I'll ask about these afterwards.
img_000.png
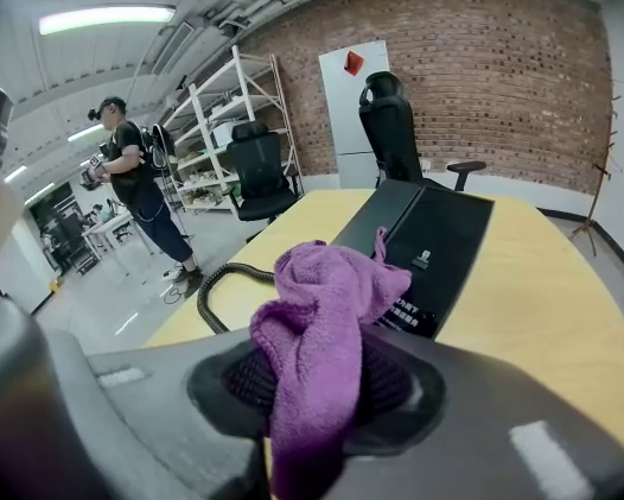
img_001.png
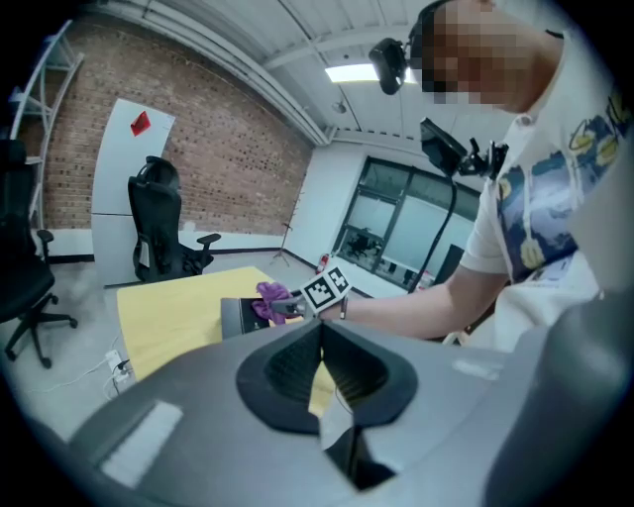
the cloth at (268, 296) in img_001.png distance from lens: 0.36 metres
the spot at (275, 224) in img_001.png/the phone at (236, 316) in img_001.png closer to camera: the phone at (236, 316) in img_001.png
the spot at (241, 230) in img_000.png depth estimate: 2.14 metres
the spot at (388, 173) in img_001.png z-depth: 2.55 metres
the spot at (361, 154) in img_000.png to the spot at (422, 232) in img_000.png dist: 1.42 metres
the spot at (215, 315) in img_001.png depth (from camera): 0.37 metres
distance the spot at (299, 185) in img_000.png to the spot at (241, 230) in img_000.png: 0.99 metres
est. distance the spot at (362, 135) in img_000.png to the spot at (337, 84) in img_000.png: 0.44 metres
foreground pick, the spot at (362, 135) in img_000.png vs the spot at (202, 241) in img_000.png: the spot at (362, 135) in img_000.png
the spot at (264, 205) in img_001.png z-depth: 2.46 metres
